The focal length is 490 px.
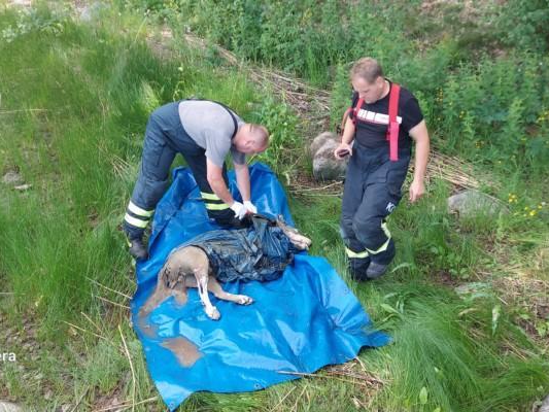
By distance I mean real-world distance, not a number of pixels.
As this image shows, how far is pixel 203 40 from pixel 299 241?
394 centimetres

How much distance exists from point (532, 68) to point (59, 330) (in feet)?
15.4

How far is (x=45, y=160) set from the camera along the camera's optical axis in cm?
462

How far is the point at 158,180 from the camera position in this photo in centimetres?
388

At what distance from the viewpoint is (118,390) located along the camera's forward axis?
10.0 feet

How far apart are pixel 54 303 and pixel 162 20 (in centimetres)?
534

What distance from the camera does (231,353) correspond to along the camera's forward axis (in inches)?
126

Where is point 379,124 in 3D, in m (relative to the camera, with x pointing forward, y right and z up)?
(3.23, 0.69, 0.53)

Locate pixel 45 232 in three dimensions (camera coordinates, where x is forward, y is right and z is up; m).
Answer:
(3.68, -1.71, -0.20)

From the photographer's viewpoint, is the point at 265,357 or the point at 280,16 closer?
the point at 265,357

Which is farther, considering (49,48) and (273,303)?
(49,48)

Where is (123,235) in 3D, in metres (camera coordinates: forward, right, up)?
(4.10, -1.26, -0.24)

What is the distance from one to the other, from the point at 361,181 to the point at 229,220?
4.31 feet

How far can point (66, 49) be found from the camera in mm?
6040

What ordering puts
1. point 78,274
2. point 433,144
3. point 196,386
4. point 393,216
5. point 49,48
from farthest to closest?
point 49,48, point 433,144, point 393,216, point 78,274, point 196,386

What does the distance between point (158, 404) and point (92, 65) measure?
4134 millimetres

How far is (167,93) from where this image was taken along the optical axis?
546cm

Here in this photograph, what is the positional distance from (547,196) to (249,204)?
261 cm

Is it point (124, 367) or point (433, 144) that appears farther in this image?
point (433, 144)

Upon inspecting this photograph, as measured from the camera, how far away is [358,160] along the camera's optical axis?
11.4 feet

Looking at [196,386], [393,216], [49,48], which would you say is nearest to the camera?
[196,386]

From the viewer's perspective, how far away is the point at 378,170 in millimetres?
3370

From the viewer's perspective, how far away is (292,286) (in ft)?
12.2
